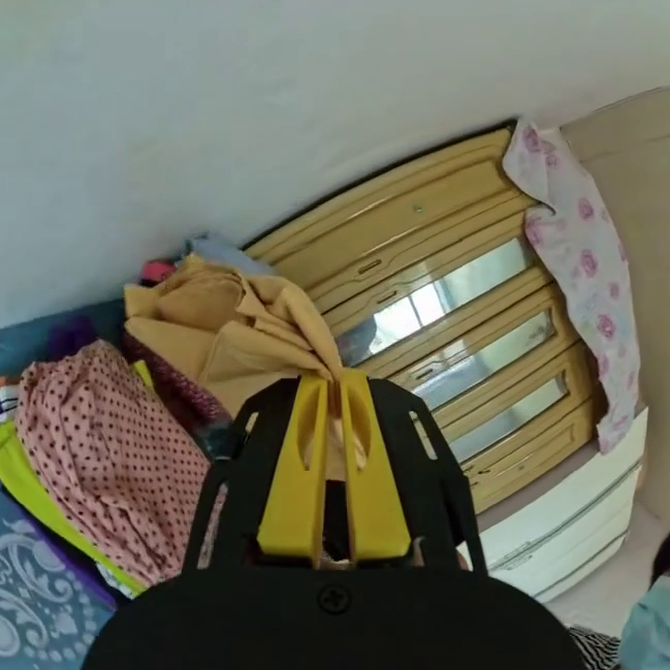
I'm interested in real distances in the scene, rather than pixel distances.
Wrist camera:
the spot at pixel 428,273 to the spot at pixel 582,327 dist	85.0 cm.
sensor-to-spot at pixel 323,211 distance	105.6 cm.
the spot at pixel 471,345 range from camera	117.2 cm.
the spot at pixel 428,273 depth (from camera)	109.2 cm.
